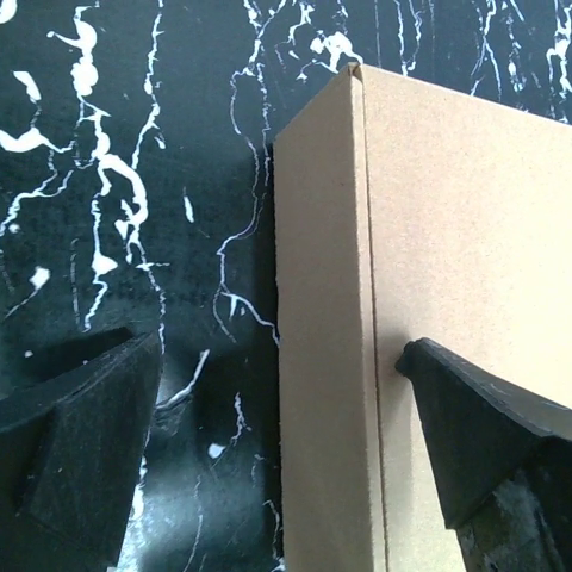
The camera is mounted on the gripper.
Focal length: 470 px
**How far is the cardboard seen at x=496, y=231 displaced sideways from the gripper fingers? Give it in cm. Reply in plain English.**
Looks like 8.0 cm right.

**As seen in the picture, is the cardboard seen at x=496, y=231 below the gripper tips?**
No.

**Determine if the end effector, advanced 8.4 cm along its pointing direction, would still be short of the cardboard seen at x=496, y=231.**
No

